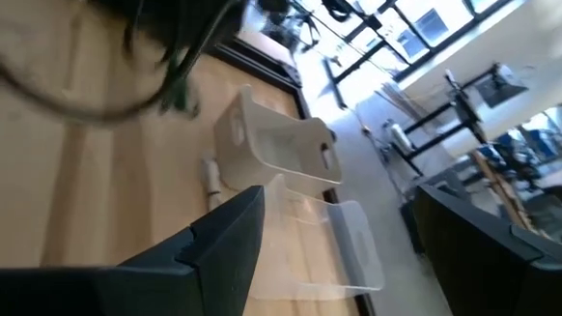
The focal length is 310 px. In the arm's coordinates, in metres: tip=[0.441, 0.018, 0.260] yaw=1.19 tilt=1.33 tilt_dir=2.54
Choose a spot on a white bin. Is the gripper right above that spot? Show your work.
White bin: pixel (319, 262)
Spot straight below the gripper: below the picture
Gap right in the picture ≈ 0.245 m
Gap up in the picture ≈ 0.189 m
Picture right, in the arm's axes = (cos(yaw), sin(yaw)) = (cos(1.19), sin(1.19)) = (0.372, 0.928)
Picture up, in the arm's axes = (-sin(yaw), cos(yaw)) = (-0.928, 0.372)
Move = gap right × picture right + gap up × picture up = 0.245 × (0.372, 0.928) + 0.189 × (-0.928, 0.372) = (-0.084, 0.298) m
Target = tip + move = (0.441, 0.018) + (-0.084, 0.298) = (0.357, 0.316) m
Length of the move = √((-0.084)² + 0.298²) = 0.310 m
Lined up (within 0.02 m)? 0.310 ≥ 0.02, so no
